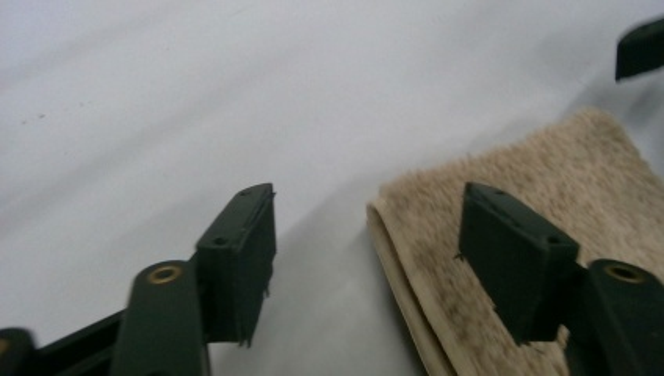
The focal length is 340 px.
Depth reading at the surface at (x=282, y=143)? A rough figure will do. It's roughly 15 cm from the lens.
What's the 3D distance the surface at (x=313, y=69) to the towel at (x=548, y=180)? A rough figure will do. roughly 12 cm
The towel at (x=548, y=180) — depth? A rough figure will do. I'd estimate 13 cm.
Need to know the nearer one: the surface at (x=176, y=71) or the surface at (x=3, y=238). Pretty sure it's the surface at (x=3, y=238).
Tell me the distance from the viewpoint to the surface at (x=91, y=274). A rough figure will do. About 12 cm from the camera.
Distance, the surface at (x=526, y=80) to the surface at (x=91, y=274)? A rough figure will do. roughly 23 cm
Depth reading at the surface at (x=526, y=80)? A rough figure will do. 19 cm or so.
